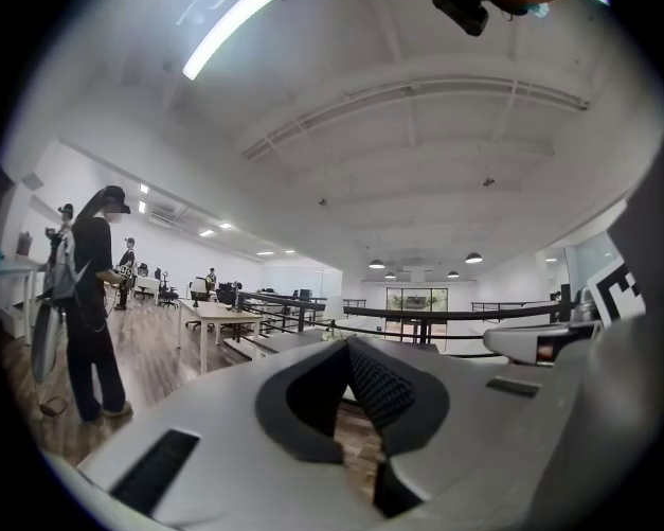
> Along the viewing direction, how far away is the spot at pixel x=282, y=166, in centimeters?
Estimated at 271.2 cm.
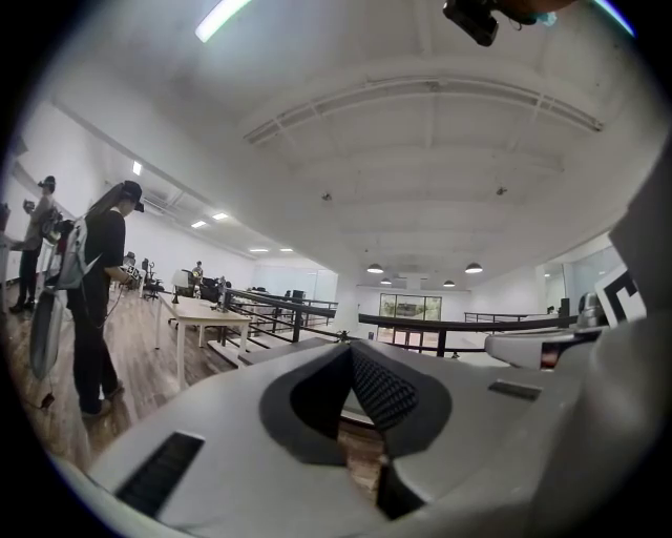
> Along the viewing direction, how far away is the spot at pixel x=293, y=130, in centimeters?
Estimated at 188.0 cm.
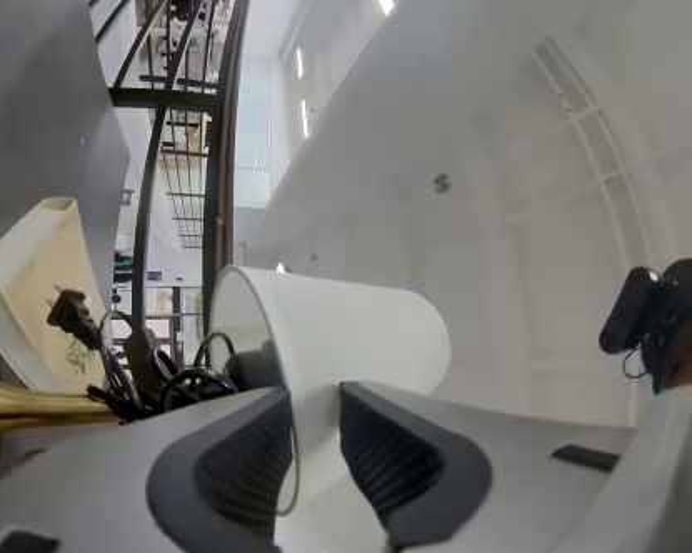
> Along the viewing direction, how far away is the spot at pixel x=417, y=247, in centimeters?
Estimated at 317.7 cm.
